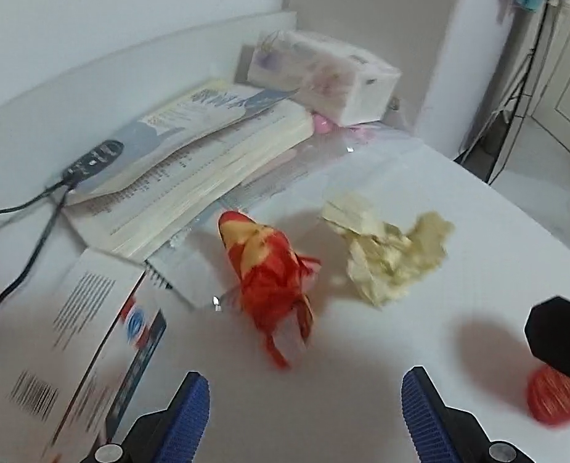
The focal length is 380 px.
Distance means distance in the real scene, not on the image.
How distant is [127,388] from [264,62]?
0.325 m

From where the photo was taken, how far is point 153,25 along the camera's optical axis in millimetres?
312

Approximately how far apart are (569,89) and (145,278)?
9.736ft

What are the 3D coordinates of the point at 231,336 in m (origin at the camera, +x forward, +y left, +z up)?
(0.231, 0.034, -0.066)

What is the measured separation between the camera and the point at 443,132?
1.246 m

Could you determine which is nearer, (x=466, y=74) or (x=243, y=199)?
(x=243, y=199)

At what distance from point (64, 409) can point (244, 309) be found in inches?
4.92

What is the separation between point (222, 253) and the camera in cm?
26.9

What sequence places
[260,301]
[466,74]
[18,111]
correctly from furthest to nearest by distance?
1. [466,74]
2. [18,111]
3. [260,301]

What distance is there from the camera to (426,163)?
378mm

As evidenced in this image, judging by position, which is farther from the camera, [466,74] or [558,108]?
[558,108]

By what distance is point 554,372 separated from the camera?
18.5cm

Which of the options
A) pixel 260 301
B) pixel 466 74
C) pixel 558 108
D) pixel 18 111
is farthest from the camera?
pixel 558 108

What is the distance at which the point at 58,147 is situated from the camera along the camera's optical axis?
0.290 metres

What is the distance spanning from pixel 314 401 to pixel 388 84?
0.308 metres

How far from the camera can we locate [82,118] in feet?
0.974

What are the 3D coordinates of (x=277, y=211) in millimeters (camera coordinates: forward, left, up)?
(306, 6, 16)

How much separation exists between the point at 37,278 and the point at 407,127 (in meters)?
0.386

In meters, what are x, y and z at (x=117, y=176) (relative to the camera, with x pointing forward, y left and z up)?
(0.258, 0.123, 0.043)

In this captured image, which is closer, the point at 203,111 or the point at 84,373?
the point at 84,373

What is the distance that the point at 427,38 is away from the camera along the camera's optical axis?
1.052ft

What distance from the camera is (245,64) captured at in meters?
0.405

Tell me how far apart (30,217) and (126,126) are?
0.123m
